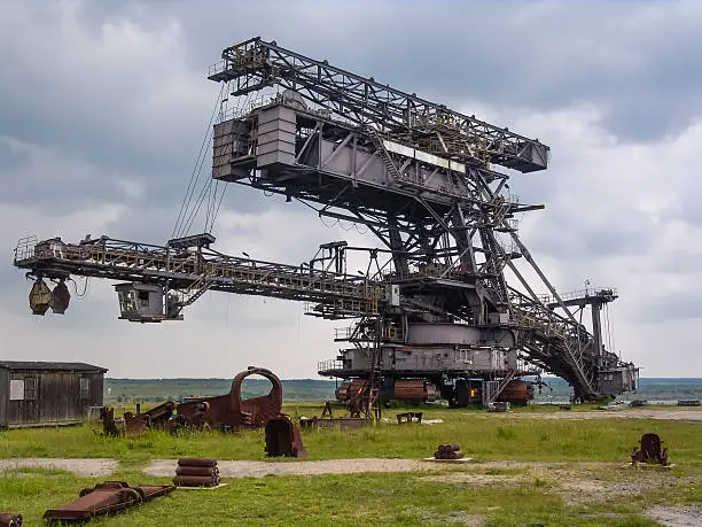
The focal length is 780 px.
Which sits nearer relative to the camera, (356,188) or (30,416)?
(30,416)

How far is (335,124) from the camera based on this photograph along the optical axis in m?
49.0

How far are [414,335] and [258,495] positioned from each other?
139ft

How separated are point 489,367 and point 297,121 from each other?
22.2 metres

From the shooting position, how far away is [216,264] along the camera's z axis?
143ft

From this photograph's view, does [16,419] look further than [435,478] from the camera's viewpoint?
Yes

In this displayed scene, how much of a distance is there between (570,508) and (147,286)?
31.1 meters

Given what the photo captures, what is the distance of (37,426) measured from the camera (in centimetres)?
3512

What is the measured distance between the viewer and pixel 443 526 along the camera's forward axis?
11477 millimetres

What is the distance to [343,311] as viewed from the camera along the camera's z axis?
52.0 metres

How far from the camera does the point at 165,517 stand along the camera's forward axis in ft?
40.8

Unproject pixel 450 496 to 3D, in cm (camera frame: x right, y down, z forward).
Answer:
(180, 422, 1420)

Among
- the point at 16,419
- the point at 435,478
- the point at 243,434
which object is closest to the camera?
the point at 435,478

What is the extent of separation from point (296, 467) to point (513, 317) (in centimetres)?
4271

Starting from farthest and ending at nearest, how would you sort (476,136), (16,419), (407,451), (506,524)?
(476,136)
(16,419)
(407,451)
(506,524)

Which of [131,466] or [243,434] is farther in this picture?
[243,434]

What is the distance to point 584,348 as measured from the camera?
66.2 metres

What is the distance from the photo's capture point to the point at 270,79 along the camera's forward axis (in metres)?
46.9

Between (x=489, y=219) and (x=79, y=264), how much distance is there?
109ft

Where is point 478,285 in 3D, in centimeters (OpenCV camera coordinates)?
(946, 161, 5791)

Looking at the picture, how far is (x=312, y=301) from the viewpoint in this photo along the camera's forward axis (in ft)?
166

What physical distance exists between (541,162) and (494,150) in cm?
677

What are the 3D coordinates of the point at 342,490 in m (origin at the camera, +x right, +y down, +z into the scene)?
(-0.16, 4.34, 14.97)
